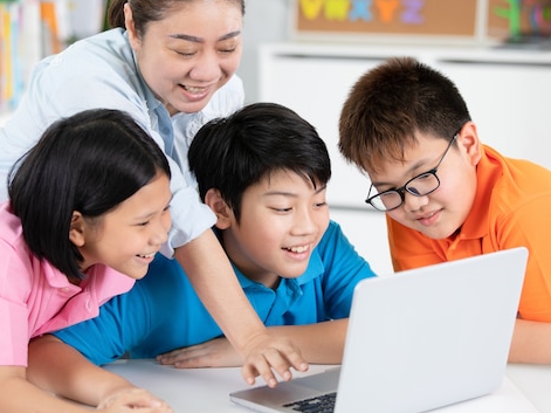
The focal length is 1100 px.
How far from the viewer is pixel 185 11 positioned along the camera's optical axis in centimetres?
164

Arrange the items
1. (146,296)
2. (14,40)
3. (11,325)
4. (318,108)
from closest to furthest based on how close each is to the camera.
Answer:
(11,325), (146,296), (14,40), (318,108)

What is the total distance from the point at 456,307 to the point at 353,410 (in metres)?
0.17

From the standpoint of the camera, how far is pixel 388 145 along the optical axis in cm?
170

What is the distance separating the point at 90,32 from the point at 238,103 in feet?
6.72

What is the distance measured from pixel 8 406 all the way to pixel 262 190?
512 mm

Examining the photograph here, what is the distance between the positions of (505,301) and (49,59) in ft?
2.89

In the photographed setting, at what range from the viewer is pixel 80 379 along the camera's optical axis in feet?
4.55

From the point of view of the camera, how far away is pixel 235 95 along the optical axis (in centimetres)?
204

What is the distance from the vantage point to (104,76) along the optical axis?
5.33ft

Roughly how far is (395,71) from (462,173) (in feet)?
0.73

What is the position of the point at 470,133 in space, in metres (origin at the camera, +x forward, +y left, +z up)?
(1.75, -0.31, 0.12)

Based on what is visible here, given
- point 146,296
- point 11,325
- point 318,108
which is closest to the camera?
point 11,325

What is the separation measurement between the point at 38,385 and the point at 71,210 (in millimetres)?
243

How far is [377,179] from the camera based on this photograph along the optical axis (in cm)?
172

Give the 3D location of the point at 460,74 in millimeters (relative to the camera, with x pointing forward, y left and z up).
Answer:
(4131, -695, 497)

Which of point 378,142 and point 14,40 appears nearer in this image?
point 378,142

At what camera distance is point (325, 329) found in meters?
1.57

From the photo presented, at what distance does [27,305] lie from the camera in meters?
1.41

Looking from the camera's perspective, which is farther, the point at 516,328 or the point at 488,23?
the point at 488,23

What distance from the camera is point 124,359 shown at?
63.0 inches

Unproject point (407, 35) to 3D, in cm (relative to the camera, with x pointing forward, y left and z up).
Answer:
(432, -52, 67)

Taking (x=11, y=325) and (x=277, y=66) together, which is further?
(x=277, y=66)
